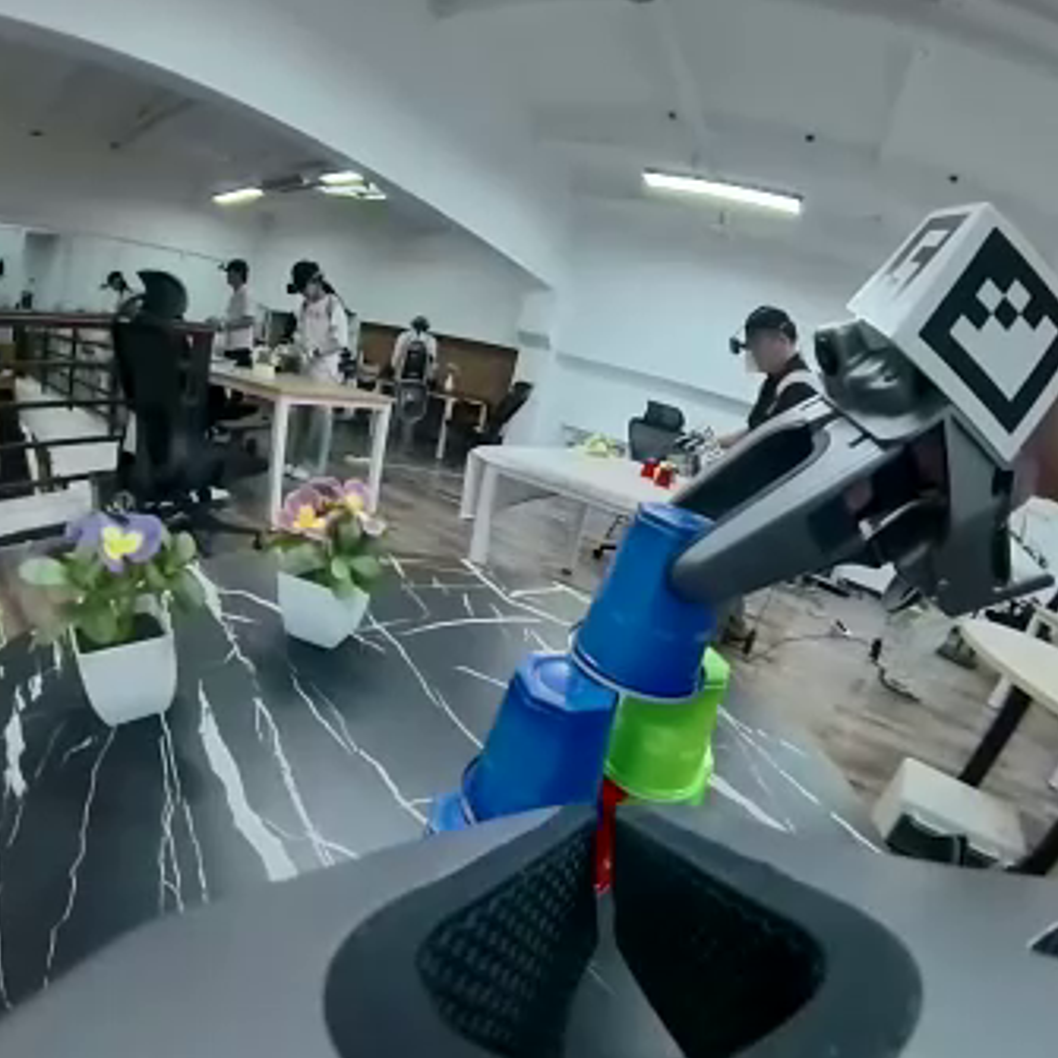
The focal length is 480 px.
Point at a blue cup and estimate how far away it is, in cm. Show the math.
Pixel: (642, 636)
Endpoints: (627, 689), (686, 512)
Size in the image = √((686 - 627)² + (689 - 512)²) = 187 px
Actual size ≈ 8.3 cm
Depth = focal length · actual size / size in the image = 480 · 8.3 / 187 = 21.3 cm
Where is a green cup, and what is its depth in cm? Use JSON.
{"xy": [658, 759], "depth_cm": 25.7}
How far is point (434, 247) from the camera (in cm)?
439.2
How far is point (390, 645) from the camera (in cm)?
45.3
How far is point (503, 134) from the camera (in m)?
2.945
